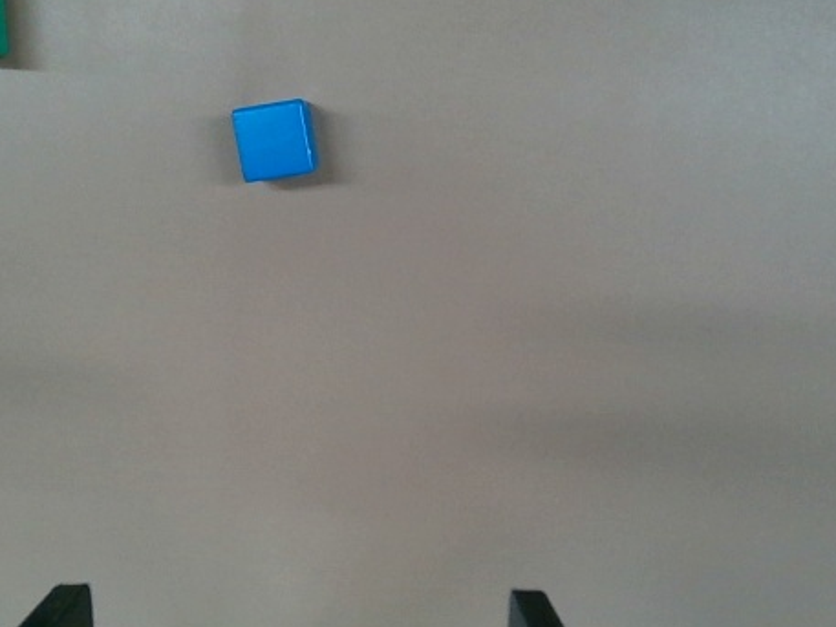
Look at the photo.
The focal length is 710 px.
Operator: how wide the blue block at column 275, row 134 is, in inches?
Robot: 2.0 inches
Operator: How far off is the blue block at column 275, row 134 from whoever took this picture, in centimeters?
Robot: 47.8 centimeters
